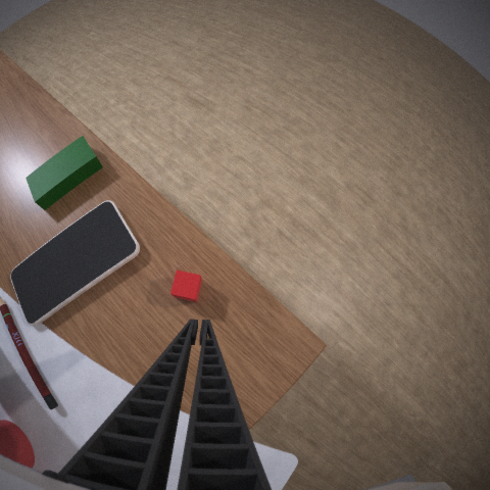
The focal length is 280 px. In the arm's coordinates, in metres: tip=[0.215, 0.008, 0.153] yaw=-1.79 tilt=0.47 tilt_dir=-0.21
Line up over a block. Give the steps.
Block: at (62, 173)
Going straight down, the gripper lands at: (206, 327)
Offset right in the picture ≈ -0.167 m
Offset up in the picture ≈ 0.151 m
Picture right, in the arm's axes = (cos(yaw), sin(yaw)) = (cos(-1.79), sin(-1.79)) = (-0.217, -0.976)
Picture up, in the arm's axes = (-sin(yaw), cos(yaw)) = (0.976, -0.217)
Move = offset right × picture right + offset up × picture up = -0.167 × (-0.217, -0.976) + 0.151 × (0.976, -0.217) = (0.184, 0.130) m
New position = tip + move = (0.215, 0.008) + (0.184, 0.130) = (0.399, 0.138) m
Length of the move = √(0.184² + 0.130²) = 0.225 m
Lined up before moving (within 0.02 m)? 0.225 ≥ 0.02, so no
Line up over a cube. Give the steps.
Cube: at (186, 286)
Going straight down, the gripper lands at: (206, 327)
Offset right in the picture ≈ -0.018 m
Offset up in the picture ≈ 0.034 m
Picture right, in the arm's axes = (cos(yaw), sin(yaw)) = (cos(-1.79), sin(-1.79)) = (-0.217, -0.976)
Picture up, in the arm's axes = (-sin(yaw), cos(yaw)) = (0.976, -0.217)
Move = offset right × picture right + offset up × picture up = -0.018 × (-0.217, -0.976) + 0.034 × (0.976, -0.217) = (0.037, 0.010) m
New position = tip + move = (0.215, 0.008) + (0.037, 0.010) = (0.252, 0.018) m
Length of the move = √(0.037² + 0.010²) = 0.038 m
Lined up before moving (within 0.02 m)? 0.038 ≥ 0.02, so no
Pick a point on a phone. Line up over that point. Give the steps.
Phone: at (72, 262)
Going straight down, the gripper lands at: (206, 327)
Offset right in the picture ≈ -0.135 m
Offset up in the picture ≈ 0.053 m
Picture right, in the arm's axes = (cos(yaw), sin(yaw)) = (cos(-1.79), sin(-1.79)) = (-0.217, -0.976)
Picture up, in the arm's axes = (-sin(yaw), cos(yaw)) = (0.976, -0.217)
Move = offset right × picture right + offset up × picture up = -0.135 × (-0.217, -0.976) + 0.053 × (0.976, -0.217) = (0.081, 0.120) m
New position = tip + move = (0.215, 0.008) + (0.081, 0.120) = (0.296, 0.128) m
Length of the move = √(0.081² + 0.120²) = 0.145 m
Lined up before moving (within 0.02 m)? 0.145 ≥ 0.02, so no
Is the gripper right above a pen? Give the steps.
Pen: at (27, 356)
Going straight down, the gripper lands at: (206, 327)
Offset right in the picture ≈ -0.180 m
Offset up in the picture ≈ -0.048 m
Picture right, in the arm's axes = (cos(yaw), sin(yaw)) = (cos(-1.79), sin(-1.79)) = (-0.217, -0.976)
Picture up, in the arm's axes = (-sin(yaw), cos(yaw)) = (0.976, -0.217)
Move = offset right × picture right + offset up × picture up = -0.180 × (-0.217, -0.976) + (-0.048) × (0.976, -0.217) = (-0.008, 0.186) m
New position = tip + move = (0.215, 0.008) + (-0.008, 0.186) = (0.207, 0.194) m
Length of the move = √((-0.008)² + 0.186²) = 0.186 m
Lined up (within 0.02 m)? 0.186 ≥ 0.02, so no
